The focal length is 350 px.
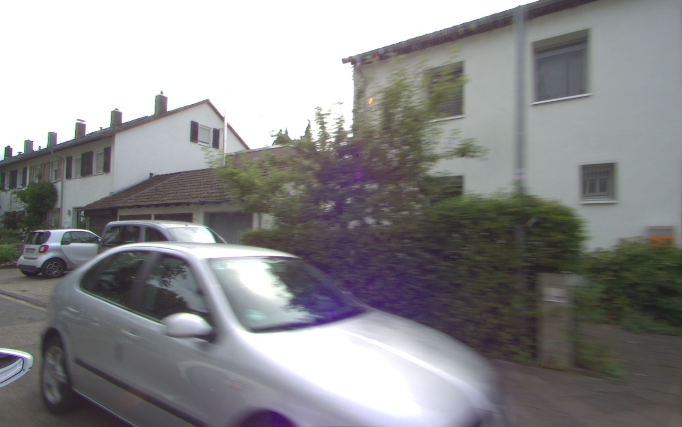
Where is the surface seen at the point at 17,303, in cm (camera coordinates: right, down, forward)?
(-704, 173, 757)

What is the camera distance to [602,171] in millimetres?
6860

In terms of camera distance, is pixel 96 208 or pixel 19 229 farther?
pixel 19 229

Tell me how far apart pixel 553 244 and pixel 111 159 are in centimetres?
1950

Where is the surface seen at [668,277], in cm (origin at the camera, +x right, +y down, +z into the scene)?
(517, 87, 551)

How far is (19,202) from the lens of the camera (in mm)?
23963

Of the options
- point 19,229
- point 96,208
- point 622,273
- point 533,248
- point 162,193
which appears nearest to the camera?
point 533,248

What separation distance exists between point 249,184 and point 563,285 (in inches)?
193

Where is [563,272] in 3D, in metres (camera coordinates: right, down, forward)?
(2.67, 0.61, 4.20)

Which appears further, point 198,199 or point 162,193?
point 162,193

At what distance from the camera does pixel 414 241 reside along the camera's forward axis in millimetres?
4827

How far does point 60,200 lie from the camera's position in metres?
20.2

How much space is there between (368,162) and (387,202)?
82 centimetres

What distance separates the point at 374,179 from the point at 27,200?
2411cm

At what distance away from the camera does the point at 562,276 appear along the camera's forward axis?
391 centimetres

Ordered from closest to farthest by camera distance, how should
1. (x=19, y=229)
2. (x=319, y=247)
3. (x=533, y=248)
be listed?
(x=533, y=248)
(x=319, y=247)
(x=19, y=229)

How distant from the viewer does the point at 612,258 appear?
616cm

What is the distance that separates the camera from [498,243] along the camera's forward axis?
168 inches

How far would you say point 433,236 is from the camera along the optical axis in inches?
189

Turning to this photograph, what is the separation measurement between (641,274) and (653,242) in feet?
2.76

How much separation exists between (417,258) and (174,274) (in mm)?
3098

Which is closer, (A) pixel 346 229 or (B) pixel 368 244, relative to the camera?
(B) pixel 368 244

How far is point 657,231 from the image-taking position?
625 centimetres
